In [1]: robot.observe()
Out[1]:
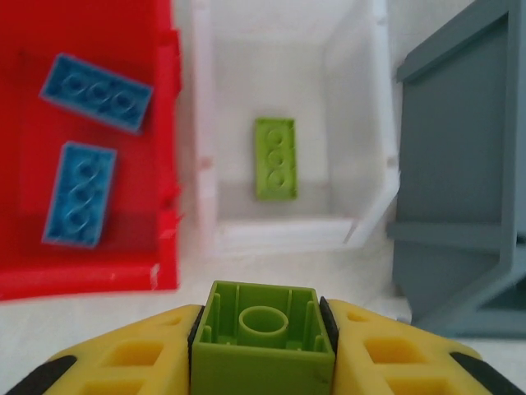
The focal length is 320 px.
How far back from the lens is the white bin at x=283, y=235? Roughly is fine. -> 216 mm
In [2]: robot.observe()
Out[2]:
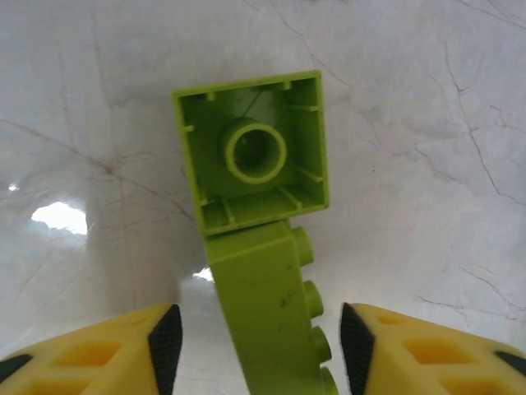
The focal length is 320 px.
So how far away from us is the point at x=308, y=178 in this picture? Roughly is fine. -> 80 mm
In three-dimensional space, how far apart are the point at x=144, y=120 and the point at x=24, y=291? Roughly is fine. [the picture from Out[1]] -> 133 mm
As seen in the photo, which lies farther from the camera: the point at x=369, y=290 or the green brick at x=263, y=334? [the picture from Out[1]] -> the point at x=369, y=290
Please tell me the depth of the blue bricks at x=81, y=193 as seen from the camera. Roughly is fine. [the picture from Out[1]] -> 209 mm
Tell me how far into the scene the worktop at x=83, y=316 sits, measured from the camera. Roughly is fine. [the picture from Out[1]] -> 227 mm
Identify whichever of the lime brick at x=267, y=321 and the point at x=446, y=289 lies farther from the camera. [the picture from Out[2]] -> the point at x=446, y=289
